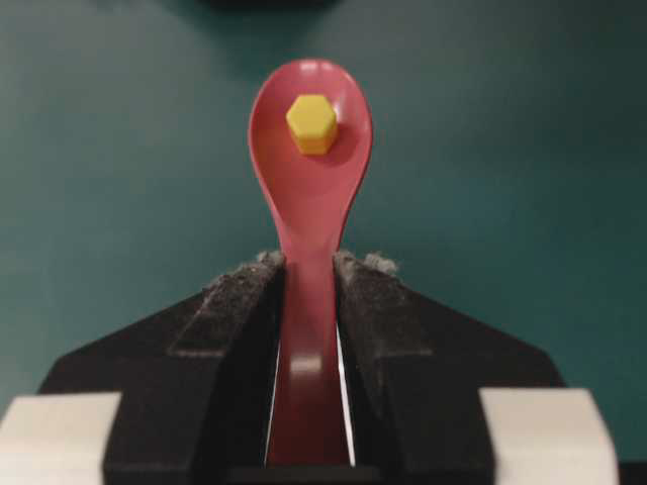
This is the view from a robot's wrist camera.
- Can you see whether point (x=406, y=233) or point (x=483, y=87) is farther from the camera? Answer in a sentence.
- Point (x=483, y=87) is further away.
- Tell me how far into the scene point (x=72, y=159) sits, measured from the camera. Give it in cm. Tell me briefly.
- Looks like 45.8cm.
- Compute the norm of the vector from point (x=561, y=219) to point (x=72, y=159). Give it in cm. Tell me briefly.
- Best guess: 33.8cm.
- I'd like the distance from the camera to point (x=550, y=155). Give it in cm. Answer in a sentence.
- It's 46.9cm away.
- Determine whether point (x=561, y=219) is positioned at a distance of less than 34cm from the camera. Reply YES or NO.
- NO.
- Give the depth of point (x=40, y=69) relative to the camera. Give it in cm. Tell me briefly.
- Estimated at 50.1cm.
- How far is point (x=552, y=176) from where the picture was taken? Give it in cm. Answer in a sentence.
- It's roughly 45.9cm from the lens.
